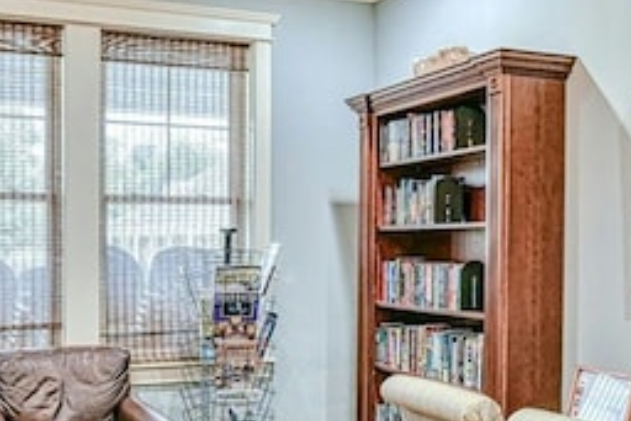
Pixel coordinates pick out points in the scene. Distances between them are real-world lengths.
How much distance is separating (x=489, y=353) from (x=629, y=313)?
545mm

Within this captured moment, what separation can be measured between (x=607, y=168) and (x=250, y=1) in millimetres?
2145

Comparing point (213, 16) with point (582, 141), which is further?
point (213, 16)

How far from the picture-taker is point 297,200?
478 centimetres

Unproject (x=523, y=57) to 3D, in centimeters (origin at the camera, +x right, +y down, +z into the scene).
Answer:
(82, -61, 358)

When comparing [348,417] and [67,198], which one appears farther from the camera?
[348,417]

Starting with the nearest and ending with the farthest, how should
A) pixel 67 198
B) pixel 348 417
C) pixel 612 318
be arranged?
pixel 612 318 → pixel 67 198 → pixel 348 417

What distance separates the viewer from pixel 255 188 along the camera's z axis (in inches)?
182

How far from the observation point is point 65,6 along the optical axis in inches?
162

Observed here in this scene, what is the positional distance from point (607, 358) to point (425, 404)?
1.18m

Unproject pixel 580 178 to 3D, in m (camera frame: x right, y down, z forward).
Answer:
(1.07, -0.12, 3.65)

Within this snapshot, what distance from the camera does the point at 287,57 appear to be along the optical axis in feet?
15.7

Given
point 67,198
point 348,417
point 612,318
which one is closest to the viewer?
point 612,318

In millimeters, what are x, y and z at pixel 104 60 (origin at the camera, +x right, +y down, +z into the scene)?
(-1106, -783, 4267)

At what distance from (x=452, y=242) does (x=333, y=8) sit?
1586 mm

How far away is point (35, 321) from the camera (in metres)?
4.04

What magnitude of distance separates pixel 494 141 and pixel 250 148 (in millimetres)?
1516

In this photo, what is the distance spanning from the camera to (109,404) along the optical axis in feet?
12.3

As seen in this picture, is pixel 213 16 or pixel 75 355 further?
pixel 213 16

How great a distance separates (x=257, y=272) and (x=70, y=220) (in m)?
0.99

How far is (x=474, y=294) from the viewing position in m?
3.80

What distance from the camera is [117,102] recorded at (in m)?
4.30

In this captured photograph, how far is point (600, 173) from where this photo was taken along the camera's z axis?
356cm
